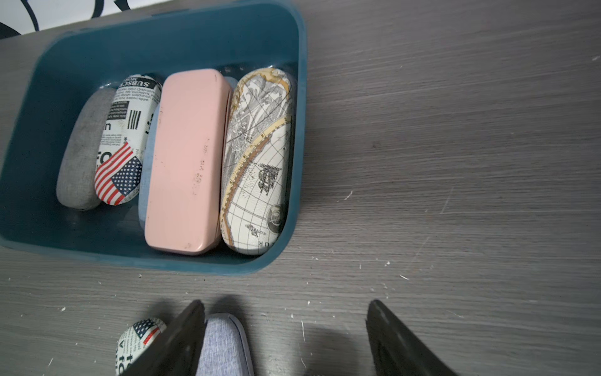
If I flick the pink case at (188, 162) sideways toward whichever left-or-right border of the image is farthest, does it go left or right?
Right
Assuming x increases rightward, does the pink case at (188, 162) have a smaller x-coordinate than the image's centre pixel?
Yes
